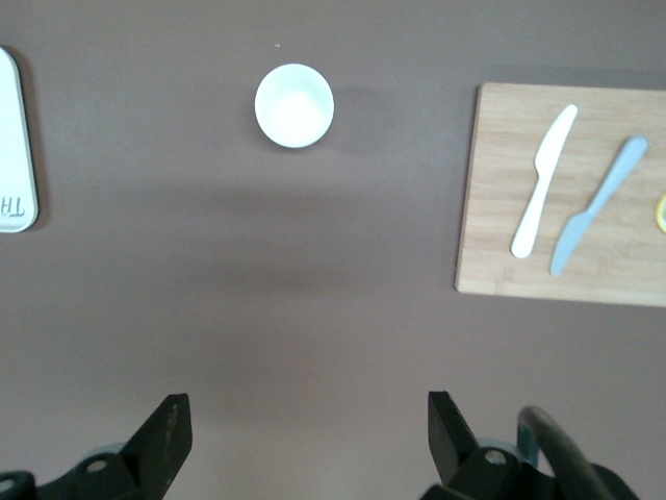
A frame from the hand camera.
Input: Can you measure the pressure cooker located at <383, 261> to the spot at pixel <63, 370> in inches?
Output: not in the image
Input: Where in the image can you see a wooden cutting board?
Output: <566, 199>
